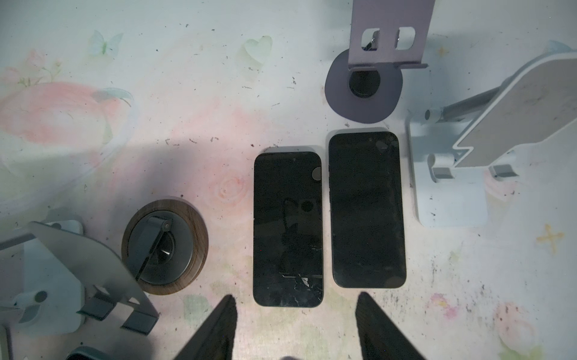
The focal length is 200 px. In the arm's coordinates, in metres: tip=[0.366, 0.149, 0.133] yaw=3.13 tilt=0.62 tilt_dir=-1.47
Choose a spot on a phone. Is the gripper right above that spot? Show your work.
Phone: at (287, 259)
Going straight down, the gripper lands at: (300, 257)
Offset right in the image ≈ -0.013 m
Offset up in the image ≈ -0.002 m
Image right, in the arm's axes = (cos(yaw), sin(yaw)) = (cos(3.13), sin(3.13)) = (-1.000, 0.012)
Image up, in the arm's axes = (-sin(yaw), cos(yaw)) = (-0.012, -1.000)
Move = offset right * image right + offset up * image up = -0.013 * (-1.000, 0.012) + (-0.002) * (-0.012, -1.000) = (0.013, 0.002) m
Goal = tip + move = (0.366, 0.149) + (0.013, 0.002) = (0.379, 0.151) m
Length of the move = sqrt(0.013^2 + 0.002^2) = 0.013 m
Lined up (within 0.02 m)? 0.013 < 0.02, so yes
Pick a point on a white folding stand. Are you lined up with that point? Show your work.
White folding stand: at (465, 136)
Going straight down, the gripper lands at: (300, 257)
Offset right in the image ≈ 0.121 m
Offset up in the image ≈ 0.091 m
Image right, in the arm's axes = (cos(yaw), sin(yaw)) = (cos(3.13), sin(3.13)) = (-1.000, 0.012)
Image up, in the arm's axes = (-sin(yaw), cos(yaw)) = (-0.012, -1.000)
Move = offset right * image right + offset up * image up = 0.121 * (-1.000, 0.012) + 0.091 * (-0.012, -1.000) = (-0.122, -0.090) m
Goal = tip + move = (0.366, 0.149) + (-0.122, -0.090) = (0.244, 0.059) m
Length of the move = sqrt((-0.122)^2 + (-0.090)^2) = 0.152 m
Lined up (within 0.02 m)? 0.152 >= 0.02, so no
